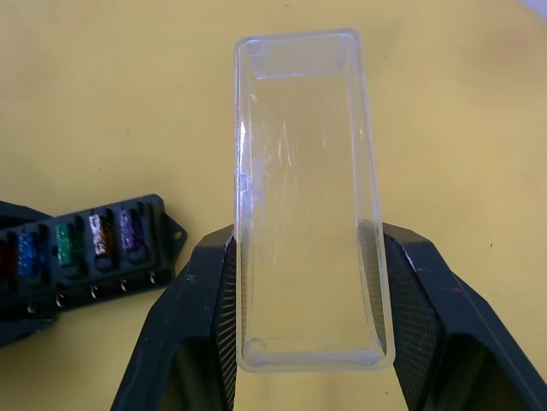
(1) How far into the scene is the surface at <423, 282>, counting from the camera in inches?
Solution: roughly 2.6 in
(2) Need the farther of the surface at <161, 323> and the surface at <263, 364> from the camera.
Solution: the surface at <263, 364>
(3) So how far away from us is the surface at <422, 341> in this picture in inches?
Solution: roughly 2.5 in
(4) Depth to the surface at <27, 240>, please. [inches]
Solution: roughly 5.5 in
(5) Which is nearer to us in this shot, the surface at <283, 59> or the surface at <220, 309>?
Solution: the surface at <220, 309>
